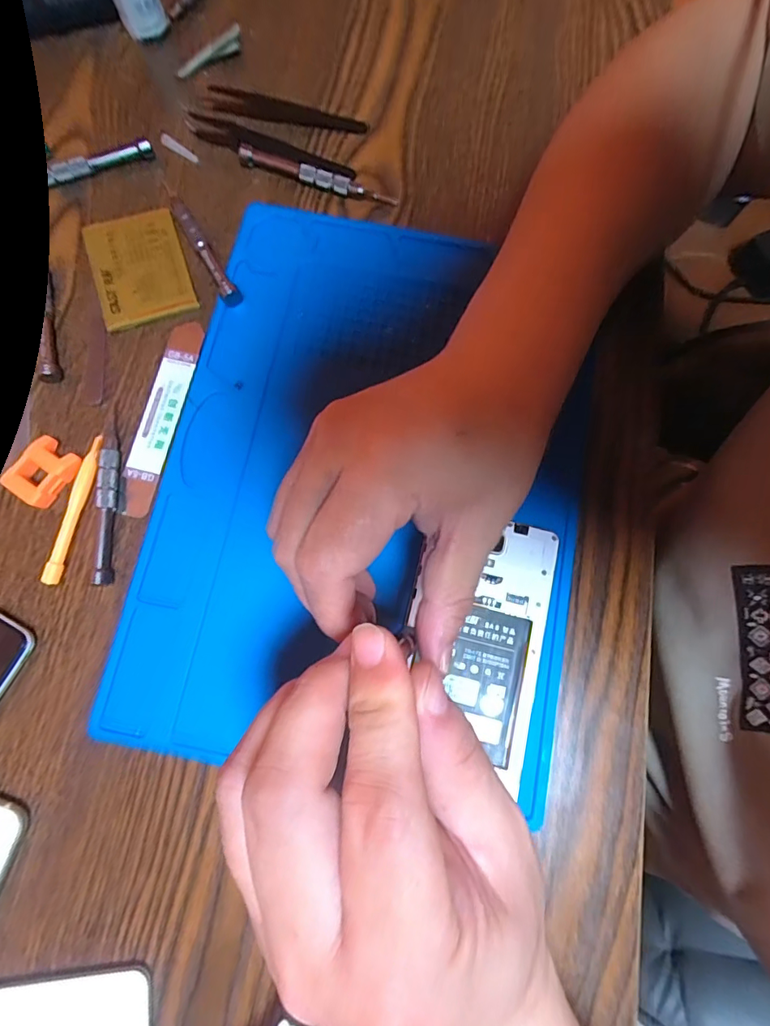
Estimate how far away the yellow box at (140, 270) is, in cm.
29.5
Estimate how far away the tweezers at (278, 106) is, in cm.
31.9
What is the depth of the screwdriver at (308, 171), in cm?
31.0
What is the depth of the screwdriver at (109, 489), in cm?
26.3
